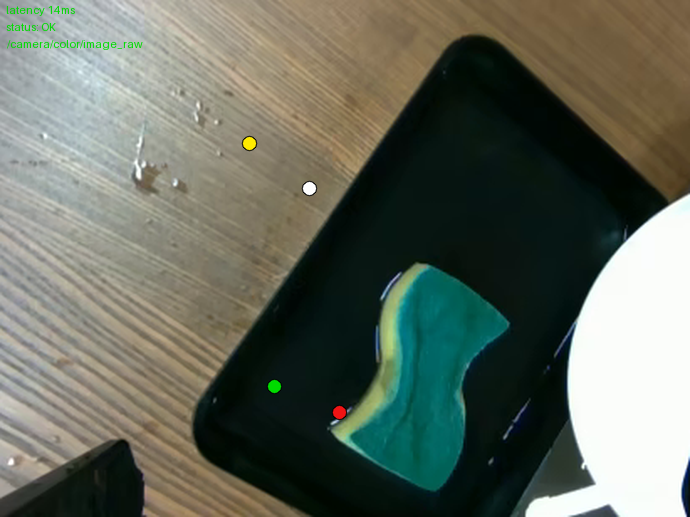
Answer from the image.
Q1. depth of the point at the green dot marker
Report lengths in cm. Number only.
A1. 31.8

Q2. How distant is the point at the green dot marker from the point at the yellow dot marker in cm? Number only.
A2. 13.8

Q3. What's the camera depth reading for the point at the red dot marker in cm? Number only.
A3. 32.4

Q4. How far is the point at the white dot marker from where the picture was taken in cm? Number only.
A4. 32.2

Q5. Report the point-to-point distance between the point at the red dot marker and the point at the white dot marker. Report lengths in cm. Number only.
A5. 13.2

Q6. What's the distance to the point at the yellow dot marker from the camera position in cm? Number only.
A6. 31.6

